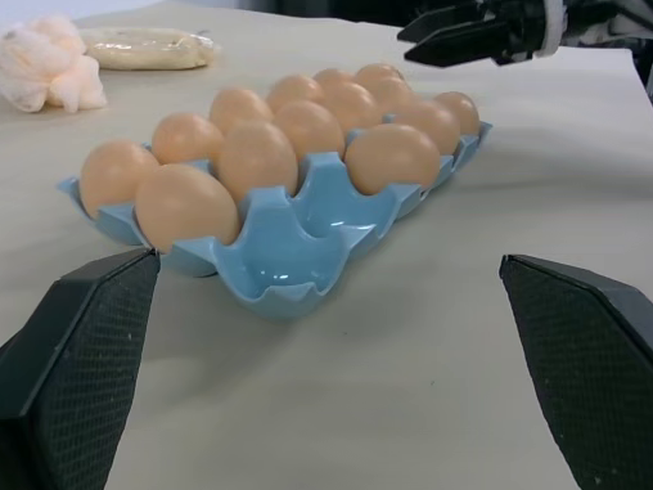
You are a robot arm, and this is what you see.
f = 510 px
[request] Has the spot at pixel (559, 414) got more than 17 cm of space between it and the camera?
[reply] No
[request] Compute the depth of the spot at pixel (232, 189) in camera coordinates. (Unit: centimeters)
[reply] 22.9 cm.
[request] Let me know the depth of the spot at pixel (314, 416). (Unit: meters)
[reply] 0.165 m, roughly.
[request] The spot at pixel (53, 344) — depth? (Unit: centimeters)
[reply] Somewhere near 6.3 cm.
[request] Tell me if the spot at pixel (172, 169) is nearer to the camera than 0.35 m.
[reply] Yes
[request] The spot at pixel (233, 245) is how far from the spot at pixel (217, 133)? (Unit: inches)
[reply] Around 3.1 in, point to point.
